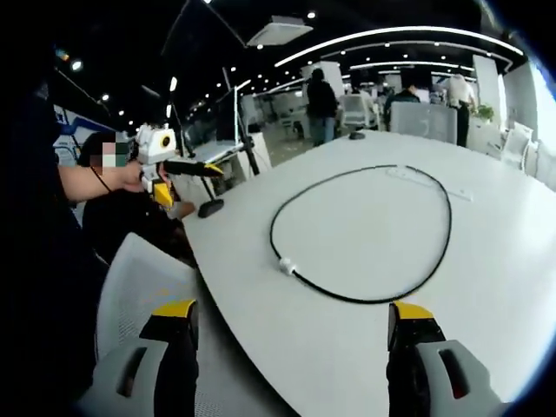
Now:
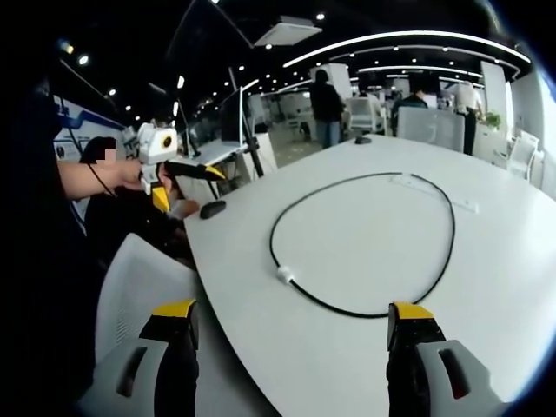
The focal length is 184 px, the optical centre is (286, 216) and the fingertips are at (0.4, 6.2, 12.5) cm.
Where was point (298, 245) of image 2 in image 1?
[297, 238]
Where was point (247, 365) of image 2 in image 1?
[252, 359]
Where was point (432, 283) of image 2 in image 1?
[429, 271]
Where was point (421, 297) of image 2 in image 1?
[419, 284]
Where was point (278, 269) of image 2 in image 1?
[280, 261]
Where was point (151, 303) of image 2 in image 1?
[152, 303]
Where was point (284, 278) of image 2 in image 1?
[286, 269]
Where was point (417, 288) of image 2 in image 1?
[414, 277]
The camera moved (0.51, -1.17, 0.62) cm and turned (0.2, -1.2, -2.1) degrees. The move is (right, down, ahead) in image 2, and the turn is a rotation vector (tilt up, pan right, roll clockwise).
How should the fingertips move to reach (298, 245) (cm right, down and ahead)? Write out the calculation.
In image 1: (297, 238)
Lens distortion: small
Corrected for the turn = (297, 238) rotated by (-0.2, 1.2, 2.1) degrees = (300, 239)
Parallax in y = 239 - 245 = -6 px, too small to triangulate
Depth by eye ≈ 37.2 cm
Right of the camera = (x - centre x) · depth / focal length = (298 - 286) · 37.2 / 184 = 2.4 cm
Down from the camera = (y - centre y) · depth / focal length = (245 - 216) · 37.2 / 184 = 5.9 cm
Offset = (right, down, depth) - fingertips = (2.4, 5.9, 37.2) - (0.4, 6.2, 12.5) = (2.0, -0.3, 24.7) cm
Is that point where the fingertips would close? no
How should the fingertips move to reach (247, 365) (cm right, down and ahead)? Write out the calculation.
In image 1: (252, 359)
Lens distortion: too large to triangulate
Depth by eye ≈ 18.6 cm
Right of the camera ≈ -5.4 cm
Down from the camera ≈ 20.4 cm
Offset = (right, down, depth) - fingertips = (-5.4, 20.4, 18.6) - (0.4, 6.2, 12.5) = (-5.8, 14.2, 6.1) cm
Is that point where the fingertips would close? no
